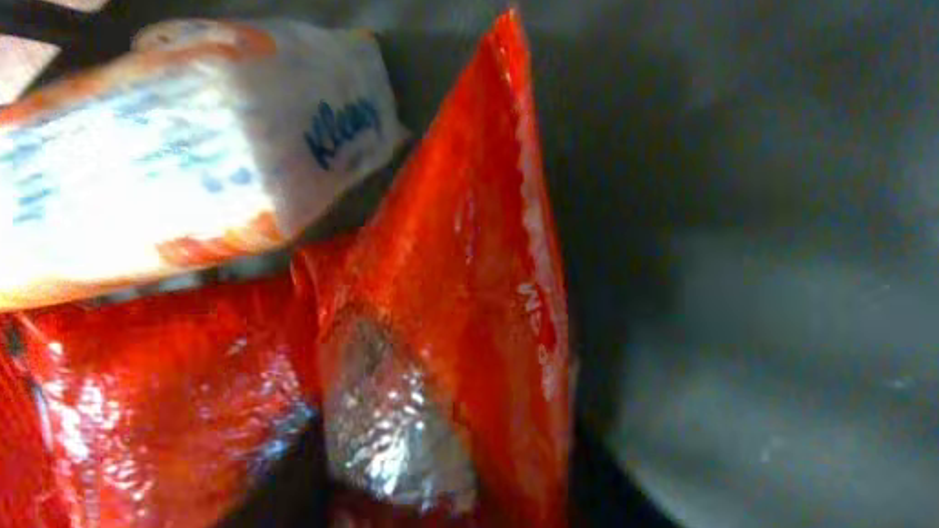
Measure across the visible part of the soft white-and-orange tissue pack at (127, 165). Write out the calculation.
True size ~ 2.8 cm
Edges: (95, 67), (165, 277)
Size in pixels = sqrt((165 - 95)**2 + (277 - 67)**2) = 221 px
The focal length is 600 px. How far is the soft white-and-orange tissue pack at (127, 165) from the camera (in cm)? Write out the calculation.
Depth = focal length * true size / size in pixels = 600 * 2.8 / 221 = 7.6 cm
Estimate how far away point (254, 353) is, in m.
0.102
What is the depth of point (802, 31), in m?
0.095
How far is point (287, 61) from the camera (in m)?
0.076
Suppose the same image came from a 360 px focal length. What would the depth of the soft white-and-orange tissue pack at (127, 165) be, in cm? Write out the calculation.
Depth = focal length * true size / size in pixels = 360 * 2.8 / 221 = 4.6 cm
